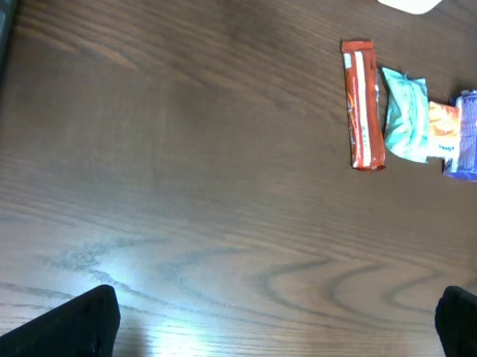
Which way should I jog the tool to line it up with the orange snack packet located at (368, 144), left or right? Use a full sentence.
The orange snack packet located at (368, 144) lies to the gripper's right.
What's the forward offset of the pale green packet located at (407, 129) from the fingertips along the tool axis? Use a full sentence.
Along the tool axis, the pale green packet located at (407, 129) sits beyond the tool tip by 370 millimetres.
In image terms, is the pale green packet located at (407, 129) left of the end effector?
no
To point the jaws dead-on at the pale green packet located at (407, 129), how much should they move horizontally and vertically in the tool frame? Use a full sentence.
Aligning the claw with the pale green packet located at (407, 129) in the gripper's frame takes 179 millimetres right and 57 millimetres down.
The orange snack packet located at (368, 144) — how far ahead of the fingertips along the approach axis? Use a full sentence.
Along where the gripper points, the separation between its tips and the orange snack packet located at (368, 144) is 356 millimetres.
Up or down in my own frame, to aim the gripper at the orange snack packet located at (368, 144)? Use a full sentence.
For pointing at the orange snack packet located at (368, 144), the required vertical shift in the tool frame is down.
